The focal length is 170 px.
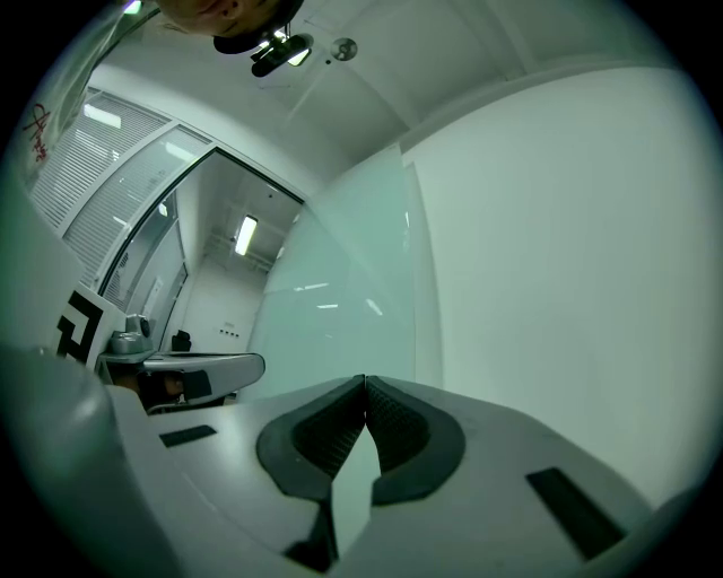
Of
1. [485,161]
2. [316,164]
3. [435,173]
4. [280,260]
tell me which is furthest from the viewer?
[316,164]

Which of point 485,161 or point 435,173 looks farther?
point 435,173

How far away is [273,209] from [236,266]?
6.137 feet

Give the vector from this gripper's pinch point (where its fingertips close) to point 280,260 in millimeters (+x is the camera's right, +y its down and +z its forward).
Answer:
(-511, -231, 885)

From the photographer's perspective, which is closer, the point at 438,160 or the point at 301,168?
the point at 438,160

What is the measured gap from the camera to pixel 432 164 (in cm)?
74.8

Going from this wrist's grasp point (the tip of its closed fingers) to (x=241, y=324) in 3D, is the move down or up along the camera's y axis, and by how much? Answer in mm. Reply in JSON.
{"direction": "down", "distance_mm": 769}

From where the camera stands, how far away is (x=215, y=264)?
124.95 inches

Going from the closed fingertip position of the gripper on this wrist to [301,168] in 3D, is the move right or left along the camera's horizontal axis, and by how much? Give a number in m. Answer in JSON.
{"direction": "left", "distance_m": 0.557}

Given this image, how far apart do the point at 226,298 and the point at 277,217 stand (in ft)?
7.169

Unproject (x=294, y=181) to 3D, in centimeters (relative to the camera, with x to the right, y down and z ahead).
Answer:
(-57.3, -88.5, 120.9)

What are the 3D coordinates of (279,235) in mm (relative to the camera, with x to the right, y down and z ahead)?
(-1722, -1090, 3189)

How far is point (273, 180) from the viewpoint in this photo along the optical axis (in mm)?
1077

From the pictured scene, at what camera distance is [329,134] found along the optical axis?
5.721ft

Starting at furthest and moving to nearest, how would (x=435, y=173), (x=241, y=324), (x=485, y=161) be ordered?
(x=241, y=324) > (x=435, y=173) > (x=485, y=161)

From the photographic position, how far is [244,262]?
3.690 m

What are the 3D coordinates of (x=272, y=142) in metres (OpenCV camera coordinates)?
(-0.802, -1.286, 1.119)

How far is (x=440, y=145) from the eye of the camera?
760 millimetres

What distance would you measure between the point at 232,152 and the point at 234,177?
6.263ft

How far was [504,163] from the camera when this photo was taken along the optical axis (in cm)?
44.2

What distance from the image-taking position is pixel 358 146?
1.907 metres

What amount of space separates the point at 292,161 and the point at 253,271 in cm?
341.5

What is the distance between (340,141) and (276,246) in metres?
2.509

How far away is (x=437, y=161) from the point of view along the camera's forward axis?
0.722 meters

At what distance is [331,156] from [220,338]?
13.105 ft

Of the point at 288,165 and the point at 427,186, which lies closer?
the point at 427,186

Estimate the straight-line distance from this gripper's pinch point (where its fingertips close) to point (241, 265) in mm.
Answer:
4643
